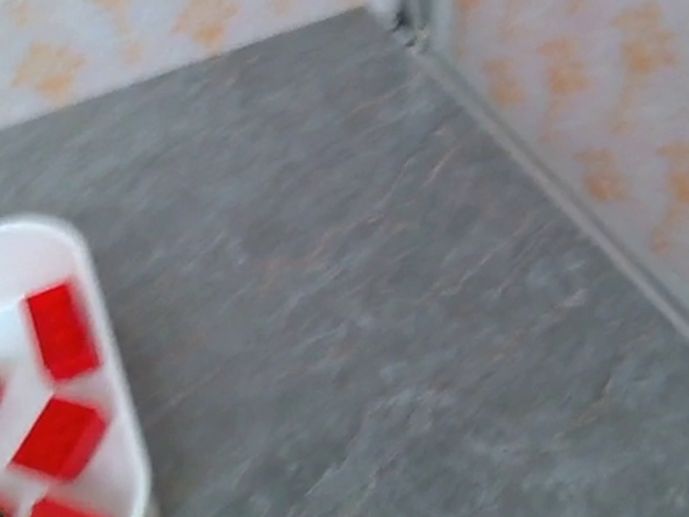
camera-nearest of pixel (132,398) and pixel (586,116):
Pixel (132,398).
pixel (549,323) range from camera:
43 centimeters.
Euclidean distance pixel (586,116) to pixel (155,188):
34 centimeters.
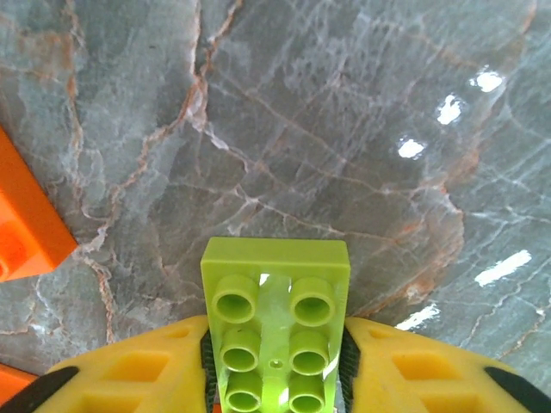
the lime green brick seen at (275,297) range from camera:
7 centimeters.
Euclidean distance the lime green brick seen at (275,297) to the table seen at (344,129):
4 centimeters.
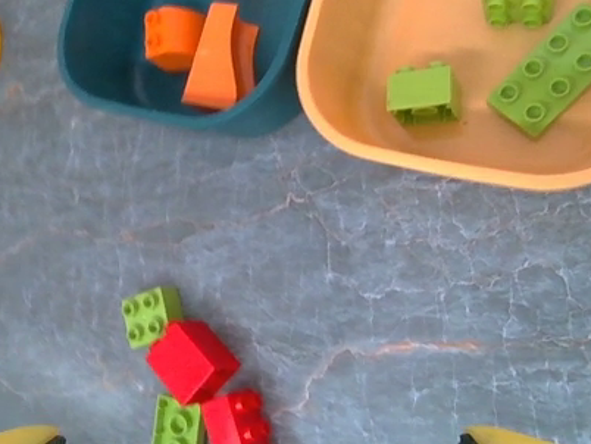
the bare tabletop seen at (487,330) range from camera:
29 centimeters.
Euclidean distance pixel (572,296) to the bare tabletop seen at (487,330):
4 centimeters.
